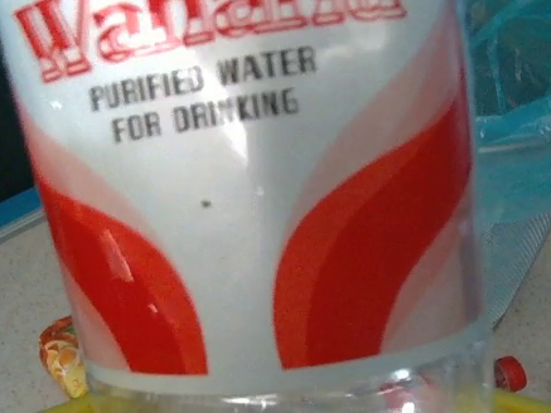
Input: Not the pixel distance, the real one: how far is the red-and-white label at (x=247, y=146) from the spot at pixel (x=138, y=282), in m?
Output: 0.020
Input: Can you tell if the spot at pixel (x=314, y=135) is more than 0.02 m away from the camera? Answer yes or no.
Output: yes
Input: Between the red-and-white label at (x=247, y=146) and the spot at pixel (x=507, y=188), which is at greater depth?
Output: spot at pixel (x=507, y=188)
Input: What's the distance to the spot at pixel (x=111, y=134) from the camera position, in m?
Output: 0.053
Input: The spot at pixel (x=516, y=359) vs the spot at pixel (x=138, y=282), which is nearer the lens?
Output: spot at pixel (x=138, y=282)
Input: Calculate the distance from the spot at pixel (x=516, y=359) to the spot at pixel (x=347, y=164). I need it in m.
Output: 0.488
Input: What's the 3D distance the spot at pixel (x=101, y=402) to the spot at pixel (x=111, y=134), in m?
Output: 0.037
